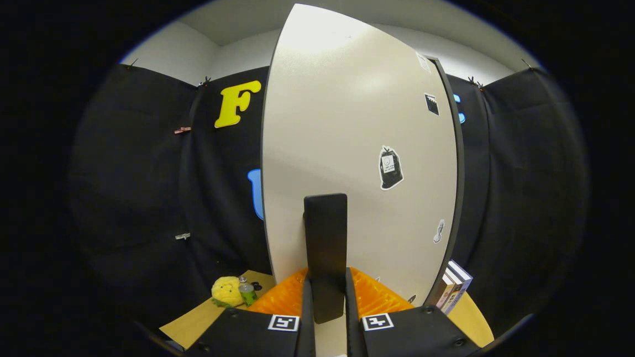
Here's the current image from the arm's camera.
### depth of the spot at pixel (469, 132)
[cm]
69.1 centimeters

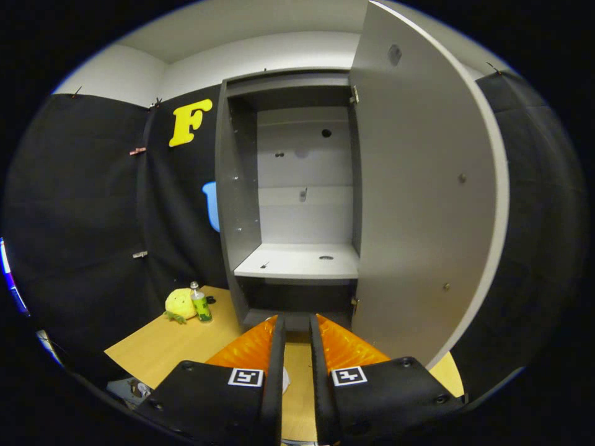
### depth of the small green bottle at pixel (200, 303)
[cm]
63.0 centimeters

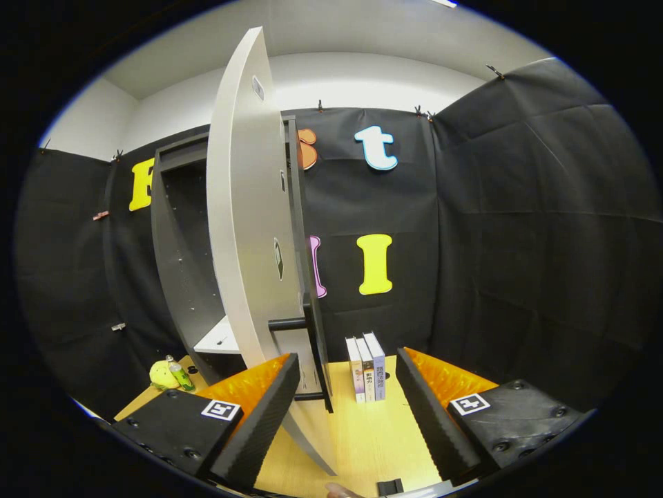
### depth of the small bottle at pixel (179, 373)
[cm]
56.3 centimeters

